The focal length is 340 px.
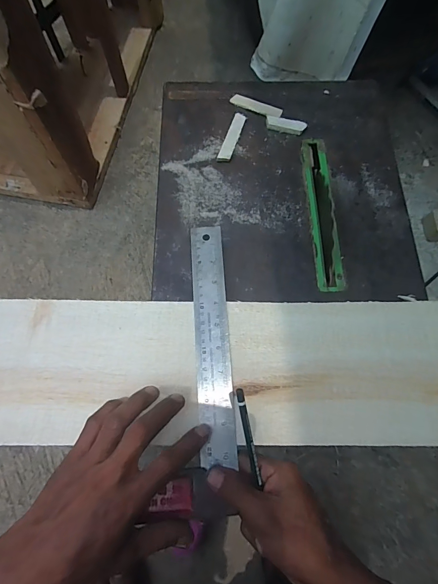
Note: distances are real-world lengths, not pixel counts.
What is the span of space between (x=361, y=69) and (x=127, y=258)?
0.792m

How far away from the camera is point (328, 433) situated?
0.334 metres

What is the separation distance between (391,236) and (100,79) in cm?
78.5

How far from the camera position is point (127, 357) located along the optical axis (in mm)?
365

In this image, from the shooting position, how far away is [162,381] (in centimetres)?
35.9

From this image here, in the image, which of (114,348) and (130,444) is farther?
(114,348)

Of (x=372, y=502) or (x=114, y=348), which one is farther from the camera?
(x=372, y=502)

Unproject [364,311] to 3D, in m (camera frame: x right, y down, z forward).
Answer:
(0.165, 0.022, 0.378)

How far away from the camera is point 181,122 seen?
0.492m

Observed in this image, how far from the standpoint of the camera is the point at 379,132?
479 mm

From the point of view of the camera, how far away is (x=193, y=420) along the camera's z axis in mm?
343

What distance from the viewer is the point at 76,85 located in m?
0.796

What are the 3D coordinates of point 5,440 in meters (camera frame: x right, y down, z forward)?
(-0.208, 0.145, 0.337)

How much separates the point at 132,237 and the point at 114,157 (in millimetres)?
213

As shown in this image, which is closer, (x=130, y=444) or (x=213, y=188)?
(x=130, y=444)

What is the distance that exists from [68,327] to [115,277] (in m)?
0.304

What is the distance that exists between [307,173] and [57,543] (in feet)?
1.561

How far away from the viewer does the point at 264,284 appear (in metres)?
0.412

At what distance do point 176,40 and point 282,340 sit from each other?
0.907m

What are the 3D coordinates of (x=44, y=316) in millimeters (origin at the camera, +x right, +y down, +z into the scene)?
(-194, 27, 381)

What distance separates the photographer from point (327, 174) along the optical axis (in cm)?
46.1

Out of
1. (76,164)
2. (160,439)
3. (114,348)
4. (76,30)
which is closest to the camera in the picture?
(160,439)

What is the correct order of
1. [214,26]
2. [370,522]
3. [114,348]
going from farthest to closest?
[214,26], [370,522], [114,348]
